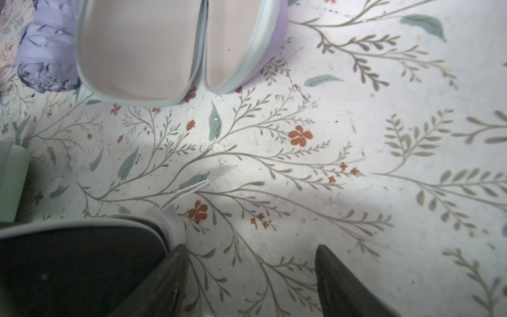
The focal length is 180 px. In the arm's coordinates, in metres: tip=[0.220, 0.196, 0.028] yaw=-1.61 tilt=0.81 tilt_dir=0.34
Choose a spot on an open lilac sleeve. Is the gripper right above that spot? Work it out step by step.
Open lilac sleeve: at (165, 49)
Where the gripper would land: (262, 249)
Error right in the picture: about -0.086 m
Error up in the picture: about 0.155 m
Picture right, in the arm's axes = (cos(yaw), sin(yaw)) = (cos(-1.61), sin(-1.61)) = (-0.039, -0.999)
Picture up, in the arm's axes = (-sin(yaw), cos(yaw)) = (0.999, -0.039)
Move = error right * picture right + error up * picture up = -0.086 * (-0.039, -0.999) + 0.155 * (0.999, -0.039) = (0.158, 0.080) m
New position = tip + move = (0.220, 0.196) + (0.158, 0.080) = (0.378, 0.276) m
Distance to move = sqrt(0.158^2 + 0.080^2) = 0.177 m
Lined up (within 0.02 m)? 0.177 >= 0.02, so no
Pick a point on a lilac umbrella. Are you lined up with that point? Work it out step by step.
Lilac umbrella: at (46, 55)
Where the gripper would land: (262, 249)
Error right in the picture: about -0.229 m
Error up in the picture: about 0.170 m
Picture right, in the arm's axes = (cos(yaw), sin(yaw)) = (cos(-1.61), sin(-1.61)) = (-0.039, -0.999)
Picture up, in the arm's axes = (-sin(yaw), cos(yaw)) = (0.999, -0.039)
Move = error right * picture right + error up * picture up = -0.229 * (-0.039, -0.999) + 0.170 * (0.999, -0.039) = (0.179, 0.222) m
New position = tip + move = (0.220, 0.196) + (0.179, 0.222) = (0.399, 0.418) m
Distance to move = sqrt(0.179^2 + 0.222^2) = 0.285 m
Lined up (within 0.02 m)? 0.285 >= 0.02, so no
